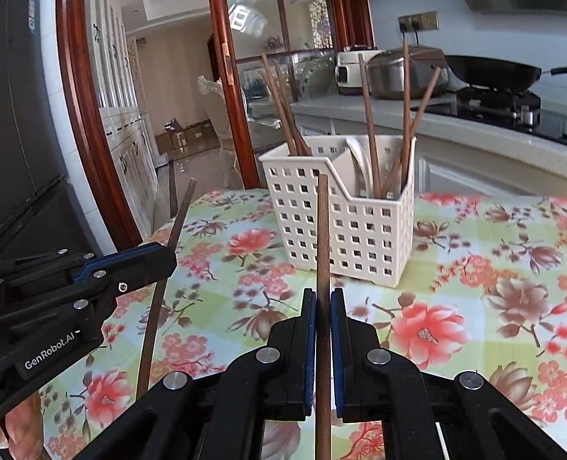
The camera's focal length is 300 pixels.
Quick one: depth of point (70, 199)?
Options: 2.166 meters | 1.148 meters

1.148 meters

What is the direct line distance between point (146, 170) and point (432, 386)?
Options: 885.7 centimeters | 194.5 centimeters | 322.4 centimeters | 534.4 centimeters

322.4 centimeters

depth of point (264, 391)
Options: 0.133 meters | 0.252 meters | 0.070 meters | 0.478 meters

0.070 meters

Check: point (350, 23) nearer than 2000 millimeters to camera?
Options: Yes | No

Yes

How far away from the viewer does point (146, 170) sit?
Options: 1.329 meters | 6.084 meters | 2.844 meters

2.844 meters

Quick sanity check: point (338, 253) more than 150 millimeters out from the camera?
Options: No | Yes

Yes

